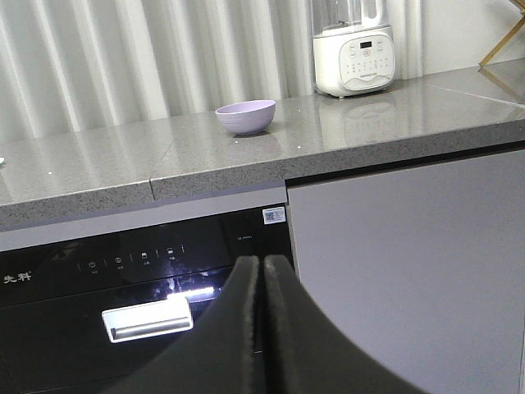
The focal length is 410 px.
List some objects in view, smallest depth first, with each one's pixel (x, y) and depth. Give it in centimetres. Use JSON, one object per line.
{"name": "black dishwasher", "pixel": [83, 315], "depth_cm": 79.7}
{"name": "purple bowl", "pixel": [250, 116], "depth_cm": 84.8}
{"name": "white blender", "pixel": [353, 45], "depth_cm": 106.3}

